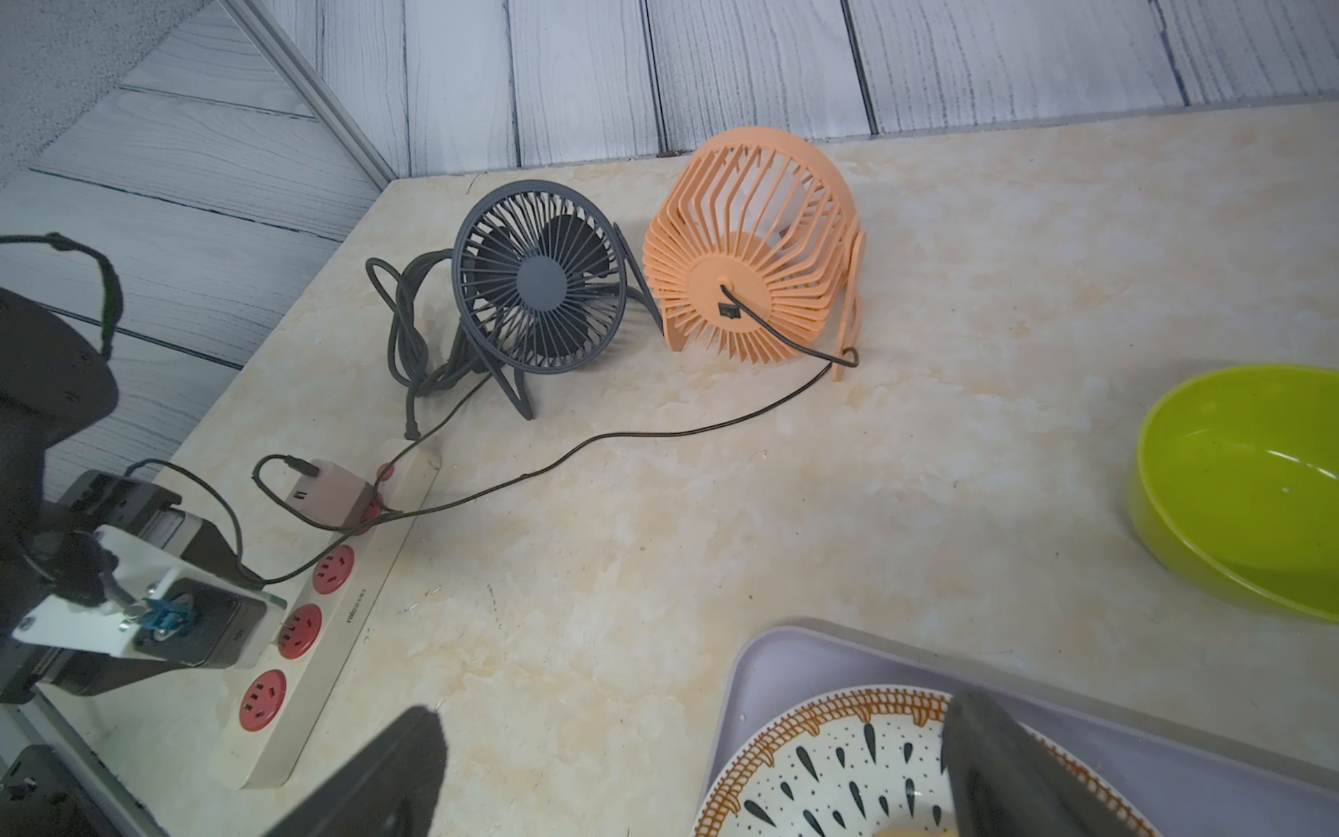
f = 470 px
**Sharing only one half of the picture, right or left, which half would mostly leave out the green bowl at column 1197, row 469?**
left

**Turned upside down by a half turn, would the image show the green bowl at column 1197, row 469 in its right half?**
no

